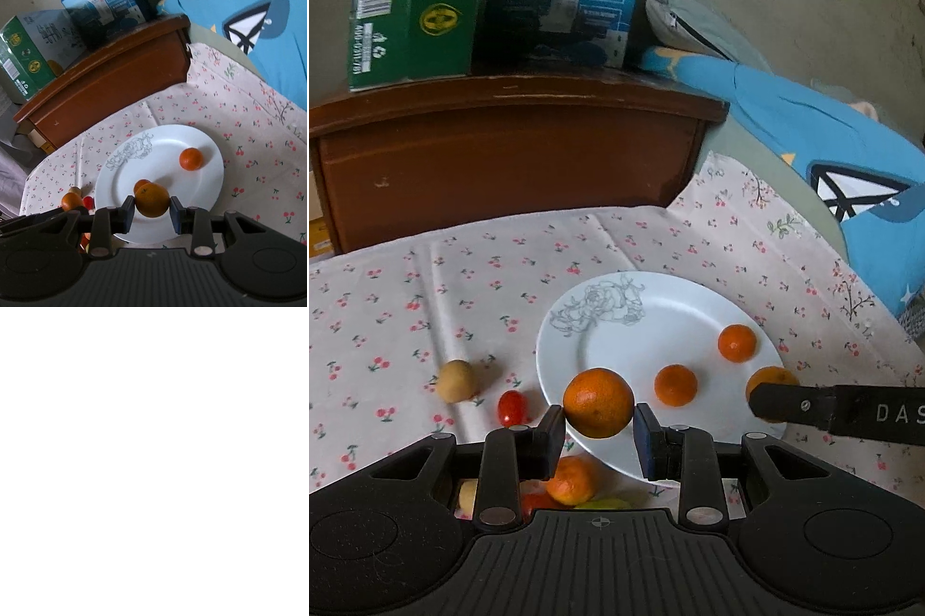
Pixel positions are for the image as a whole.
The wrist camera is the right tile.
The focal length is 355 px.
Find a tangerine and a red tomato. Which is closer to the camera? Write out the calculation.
Tangerine: at (598, 402), depth ≈ 13.9 cm
Red tomato: at (511, 407), depth ≈ 21.3 cm
Depths: 13.9 < 21.3
Answer: tangerine
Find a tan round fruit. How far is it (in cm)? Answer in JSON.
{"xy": [455, 381], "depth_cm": 21.0}
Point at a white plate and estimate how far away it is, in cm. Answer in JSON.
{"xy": [663, 303], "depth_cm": 31.6}
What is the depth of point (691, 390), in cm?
23.2
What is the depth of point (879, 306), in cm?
26.0
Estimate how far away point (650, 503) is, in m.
0.196
